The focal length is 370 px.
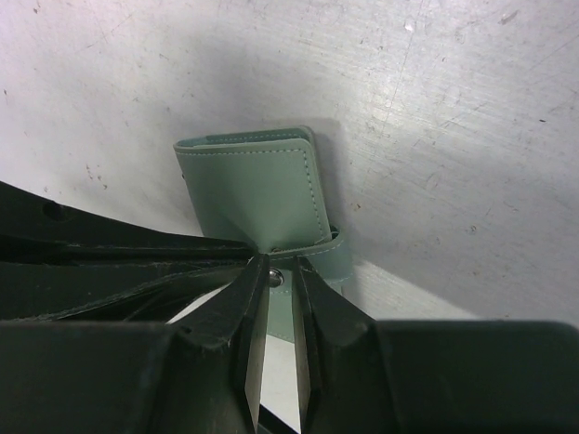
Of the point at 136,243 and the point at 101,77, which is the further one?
the point at 101,77

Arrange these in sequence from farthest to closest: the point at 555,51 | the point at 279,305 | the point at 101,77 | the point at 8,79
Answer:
the point at 8,79, the point at 101,77, the point at 279,305, the point at 555,51

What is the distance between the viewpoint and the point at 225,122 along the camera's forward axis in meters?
0.165

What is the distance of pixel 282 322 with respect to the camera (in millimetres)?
185

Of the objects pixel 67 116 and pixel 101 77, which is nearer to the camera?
pixel 101 77

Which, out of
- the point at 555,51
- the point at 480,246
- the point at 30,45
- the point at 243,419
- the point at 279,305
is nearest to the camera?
the point at 243,419

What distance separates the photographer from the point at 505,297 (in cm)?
13.0

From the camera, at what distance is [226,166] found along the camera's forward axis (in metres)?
0.151

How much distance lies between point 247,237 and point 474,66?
0.357ft

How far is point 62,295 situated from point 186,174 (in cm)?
7.5

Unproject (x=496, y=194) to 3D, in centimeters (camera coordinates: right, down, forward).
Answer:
(6.6, -0.7, 11.6)

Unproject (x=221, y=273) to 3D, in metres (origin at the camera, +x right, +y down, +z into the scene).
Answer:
(-0.029, 0.024, 0.156)

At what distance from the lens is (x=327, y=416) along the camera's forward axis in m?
0.064

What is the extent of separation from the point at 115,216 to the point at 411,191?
213 mm

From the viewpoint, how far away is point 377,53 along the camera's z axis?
4.60 inches

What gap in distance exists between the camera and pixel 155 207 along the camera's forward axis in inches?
8.96

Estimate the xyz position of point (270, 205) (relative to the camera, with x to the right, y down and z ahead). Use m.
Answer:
(-0.008, -0.005, 0.150)

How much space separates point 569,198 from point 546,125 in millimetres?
23

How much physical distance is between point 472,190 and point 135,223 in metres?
0.212

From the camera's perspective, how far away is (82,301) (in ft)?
0.381

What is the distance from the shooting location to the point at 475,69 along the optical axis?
104 millimetres

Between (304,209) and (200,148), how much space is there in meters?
0.052

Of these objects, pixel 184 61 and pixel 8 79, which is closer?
pixel 184 61
